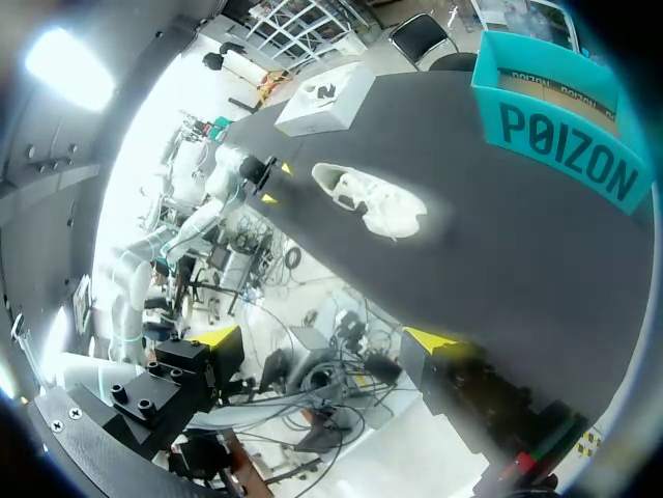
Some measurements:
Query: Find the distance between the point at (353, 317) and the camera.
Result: 1.189 m.
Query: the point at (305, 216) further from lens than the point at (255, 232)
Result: Nope.
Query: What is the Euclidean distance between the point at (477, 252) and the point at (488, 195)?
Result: It's about 0.116 m.
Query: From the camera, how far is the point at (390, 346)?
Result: I'd say 1.015 m.
